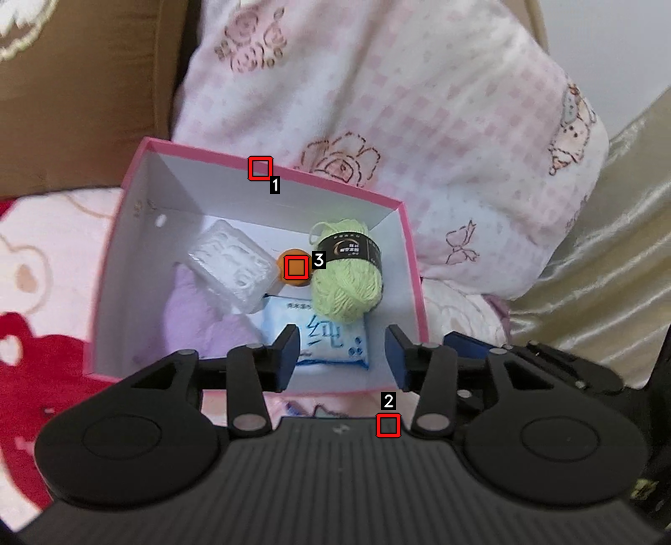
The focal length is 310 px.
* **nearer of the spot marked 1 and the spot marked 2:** The spot marked 2.
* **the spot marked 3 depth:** 34.5 cm.
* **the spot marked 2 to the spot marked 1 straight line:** 27.3 cm.
